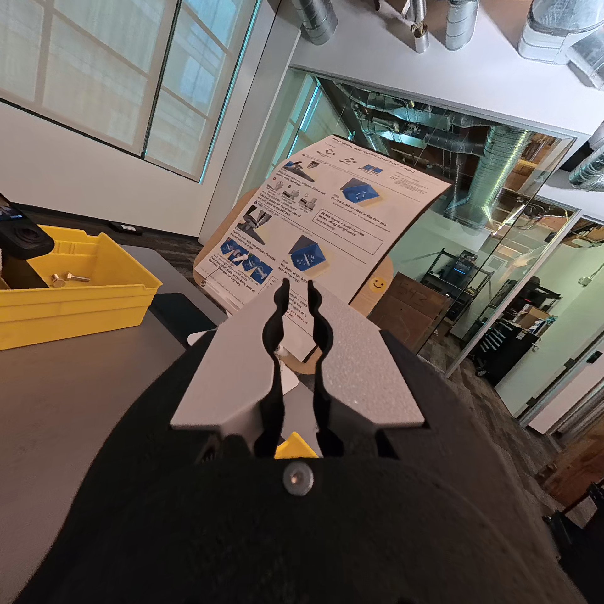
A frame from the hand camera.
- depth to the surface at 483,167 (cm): 388
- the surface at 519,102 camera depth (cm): 199
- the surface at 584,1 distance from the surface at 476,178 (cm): 317
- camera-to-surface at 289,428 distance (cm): 45
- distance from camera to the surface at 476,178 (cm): 434
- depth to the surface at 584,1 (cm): 149
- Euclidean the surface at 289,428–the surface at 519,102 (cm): 293
